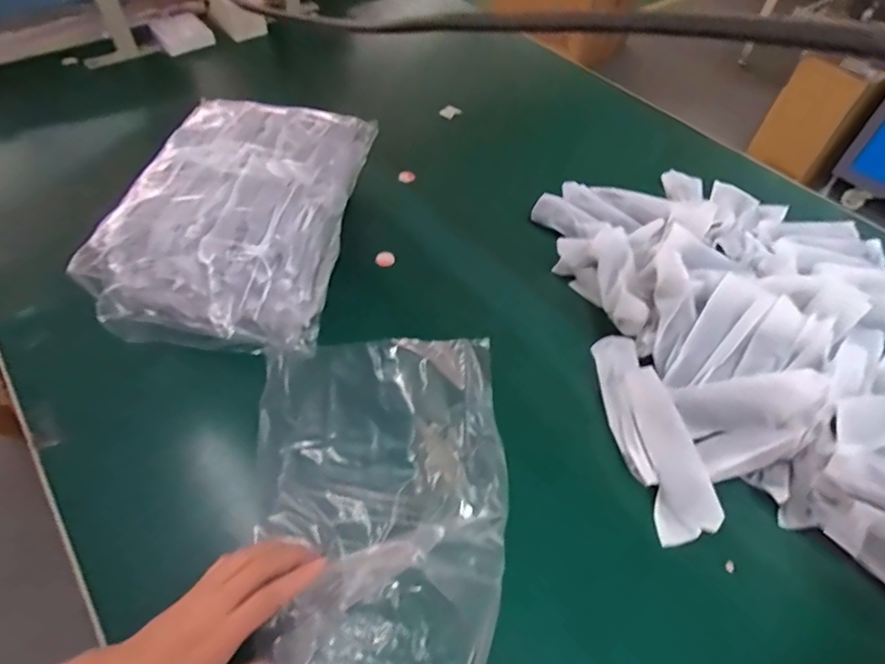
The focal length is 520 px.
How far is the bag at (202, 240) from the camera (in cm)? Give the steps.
Edge pixels: (68, 262), (336, 262)
Real span ≈ 31.5 cm
Span in pixels = 336 - 68 = 268 px
Depth = focal length · real span / span in pixels = 520 · 31.5 / 268 = 61.1 cm
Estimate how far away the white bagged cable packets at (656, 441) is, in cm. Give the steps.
Edge pixels: (609, 336), (698, 538)
Real span ≈ 21.1 cm
Span in pixels = √((698 - 609)² + (538 - 336)²) = 221 px
Depth = focal length · real span / span in pixels = 520 · 21.1 / 221 = 49.6 cm
